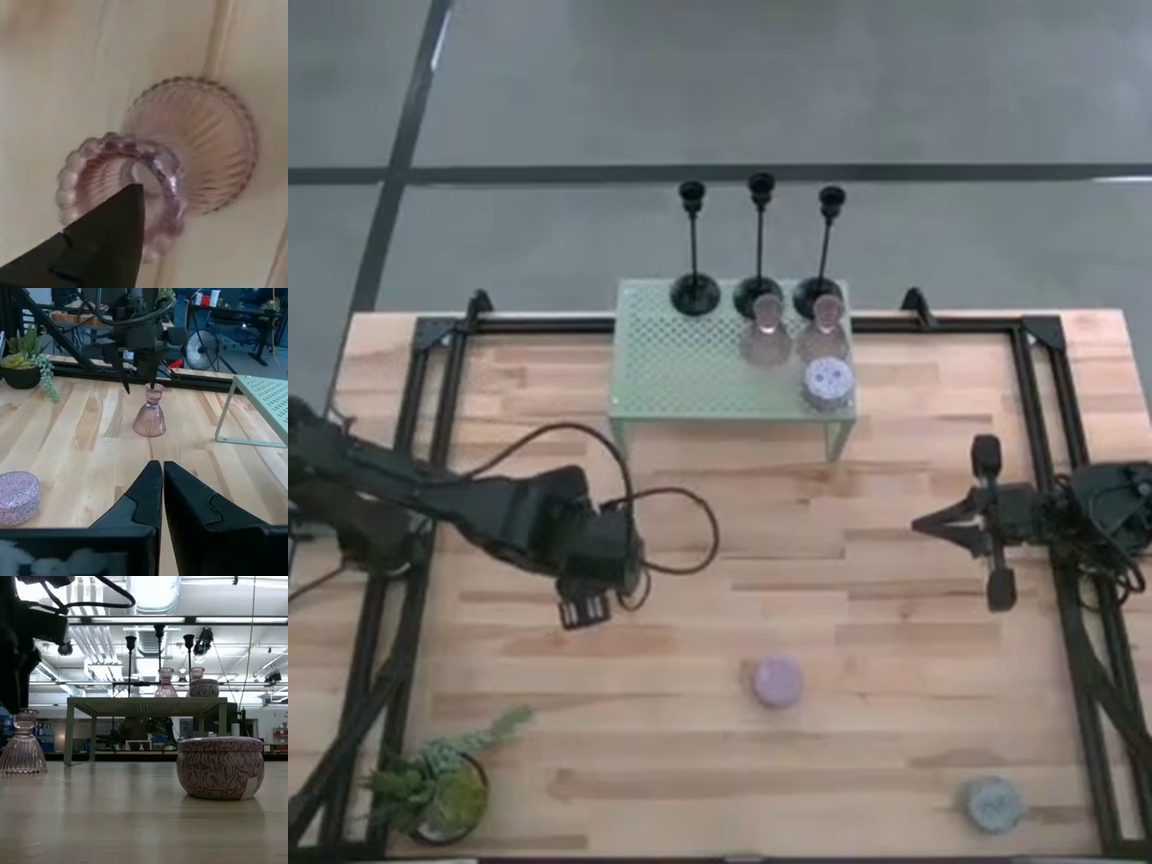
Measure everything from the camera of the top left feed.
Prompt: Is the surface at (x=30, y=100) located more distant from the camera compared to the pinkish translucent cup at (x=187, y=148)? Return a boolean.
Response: True

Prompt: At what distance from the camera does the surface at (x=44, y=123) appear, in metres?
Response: Approx. 0.240 m.

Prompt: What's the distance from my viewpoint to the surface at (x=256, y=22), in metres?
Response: Approx. 0.199 m.

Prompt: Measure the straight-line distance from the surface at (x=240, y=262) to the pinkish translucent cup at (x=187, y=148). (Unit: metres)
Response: Approx. 0.073 m.

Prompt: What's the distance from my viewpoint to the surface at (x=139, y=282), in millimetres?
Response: Approx. 236 mm.

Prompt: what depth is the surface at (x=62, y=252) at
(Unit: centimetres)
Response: Approx. 6.9 cm.

